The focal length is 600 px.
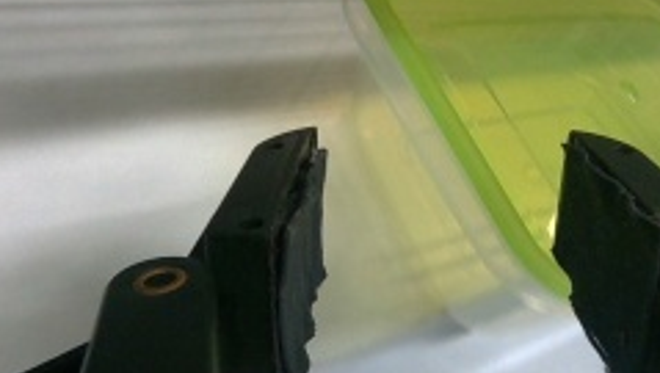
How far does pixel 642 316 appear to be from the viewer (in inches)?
2.94

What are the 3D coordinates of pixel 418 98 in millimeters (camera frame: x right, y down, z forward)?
(20, -20, 136)

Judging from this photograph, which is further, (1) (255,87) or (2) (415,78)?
(1) (255,87)

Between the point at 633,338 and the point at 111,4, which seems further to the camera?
the point at 111,4

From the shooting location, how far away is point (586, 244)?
9.1 cm

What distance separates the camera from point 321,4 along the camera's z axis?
216 millimetres

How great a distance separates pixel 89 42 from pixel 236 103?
4.3 centimetres

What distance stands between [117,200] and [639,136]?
6.11 inches

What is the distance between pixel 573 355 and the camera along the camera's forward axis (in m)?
0.185

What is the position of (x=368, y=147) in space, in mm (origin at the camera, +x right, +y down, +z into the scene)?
(12, -12, 186)

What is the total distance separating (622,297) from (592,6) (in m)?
0.156

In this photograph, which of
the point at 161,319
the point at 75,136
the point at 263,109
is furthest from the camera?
the point at 263,109

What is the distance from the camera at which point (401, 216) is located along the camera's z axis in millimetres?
176

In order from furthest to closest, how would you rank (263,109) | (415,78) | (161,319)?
1. (263,109)
2. (415,78)
3. (161,319)

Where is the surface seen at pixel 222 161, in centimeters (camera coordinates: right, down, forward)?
(-2.9, -0.7, 16.6)

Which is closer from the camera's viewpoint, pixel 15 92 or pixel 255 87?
pixel 15 92

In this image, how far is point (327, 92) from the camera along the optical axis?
0.633 feet

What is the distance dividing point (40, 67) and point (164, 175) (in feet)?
0.146

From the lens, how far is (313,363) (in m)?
0.145

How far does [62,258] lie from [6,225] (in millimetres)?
14

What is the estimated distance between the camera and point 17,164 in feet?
0.484

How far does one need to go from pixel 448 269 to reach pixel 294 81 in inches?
2.97

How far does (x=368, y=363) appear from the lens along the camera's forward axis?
16.3 centimetres
